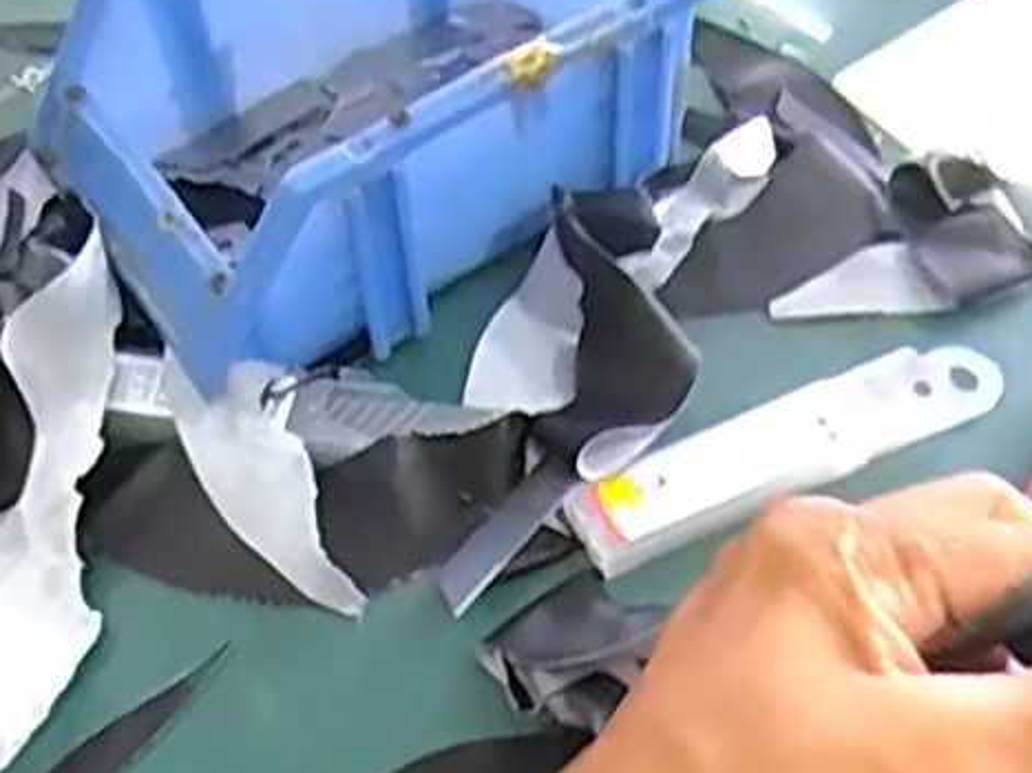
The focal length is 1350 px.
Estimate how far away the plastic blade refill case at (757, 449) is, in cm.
36.0
